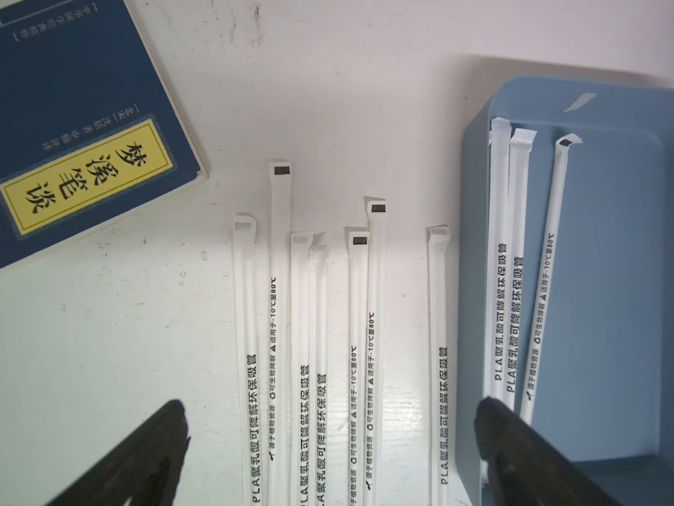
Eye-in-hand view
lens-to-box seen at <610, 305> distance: 22.6 cm.
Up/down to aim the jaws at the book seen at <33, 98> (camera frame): Up.
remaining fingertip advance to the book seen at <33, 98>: 12.9 cm.
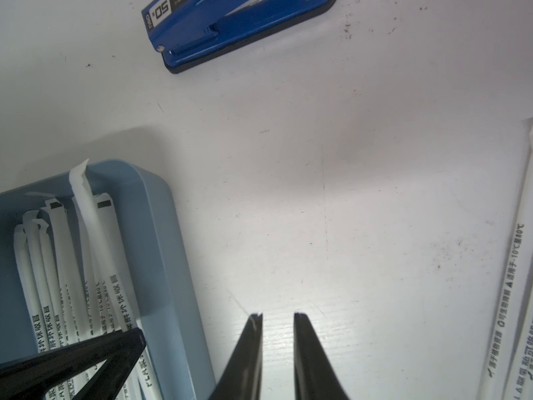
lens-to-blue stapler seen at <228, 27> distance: 18.1 cm.
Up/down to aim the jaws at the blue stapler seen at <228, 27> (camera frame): Up.
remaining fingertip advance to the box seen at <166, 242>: 8.1 cm.
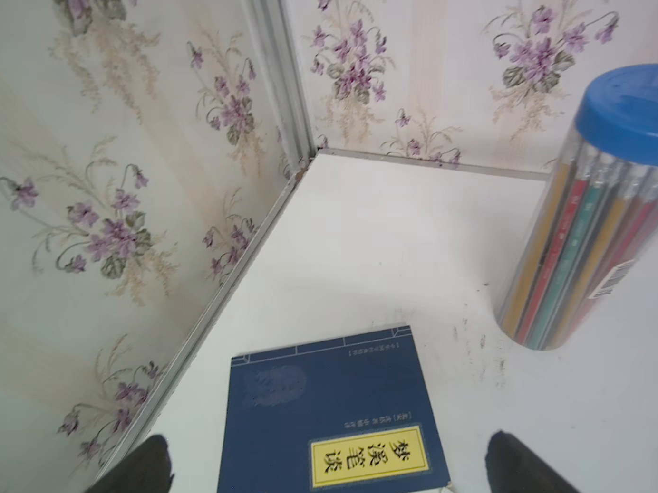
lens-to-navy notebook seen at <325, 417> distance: 27.9 cm.
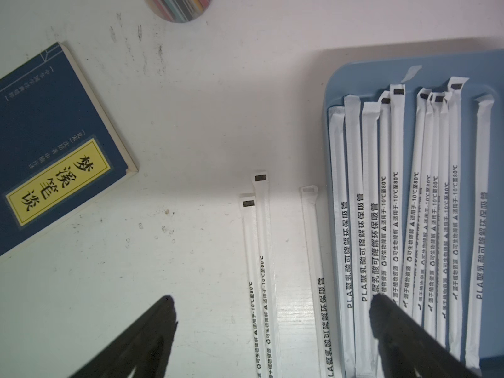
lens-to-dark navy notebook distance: 18.8 cm.
